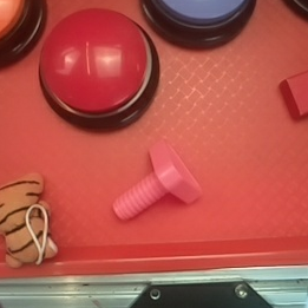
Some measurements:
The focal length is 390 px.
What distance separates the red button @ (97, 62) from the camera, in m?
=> 0.258 meters from the camera.
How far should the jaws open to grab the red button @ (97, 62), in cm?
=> I'd say 7.9 centimeters.
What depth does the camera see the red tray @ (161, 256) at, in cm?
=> It's 28.0 centimeters away.
